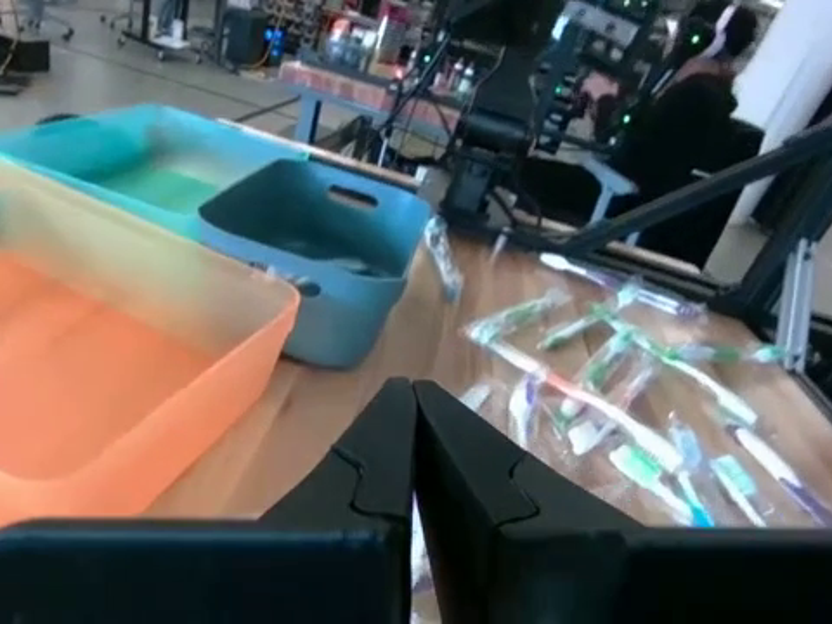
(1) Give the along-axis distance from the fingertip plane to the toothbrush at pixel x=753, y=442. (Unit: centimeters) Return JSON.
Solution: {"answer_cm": 26.8}
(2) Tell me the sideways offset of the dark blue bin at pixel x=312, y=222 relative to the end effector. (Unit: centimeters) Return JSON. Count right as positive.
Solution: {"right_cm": -5.4}
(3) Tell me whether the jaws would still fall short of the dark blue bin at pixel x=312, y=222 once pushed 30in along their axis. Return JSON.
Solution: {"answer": false}
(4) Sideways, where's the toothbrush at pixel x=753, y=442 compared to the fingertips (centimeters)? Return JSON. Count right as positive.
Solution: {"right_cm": 28.9}
